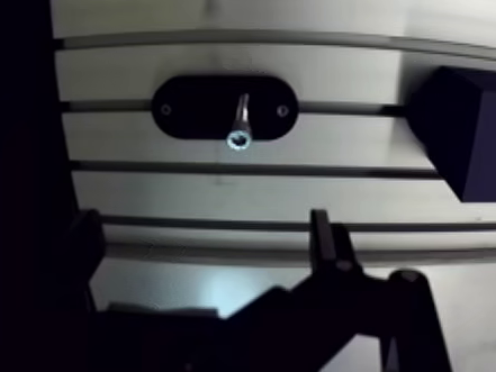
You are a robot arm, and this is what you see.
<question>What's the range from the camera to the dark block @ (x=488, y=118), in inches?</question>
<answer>9.3 in</answer>
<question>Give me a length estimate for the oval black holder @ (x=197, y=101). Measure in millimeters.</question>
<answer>104 mm</answer>
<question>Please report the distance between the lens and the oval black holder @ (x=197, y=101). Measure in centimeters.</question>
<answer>29.2 cm</answer>
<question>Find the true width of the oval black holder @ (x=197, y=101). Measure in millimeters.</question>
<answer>44 mm</answer>
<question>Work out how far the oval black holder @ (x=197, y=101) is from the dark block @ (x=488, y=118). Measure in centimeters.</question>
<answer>19.1 cm</answer>
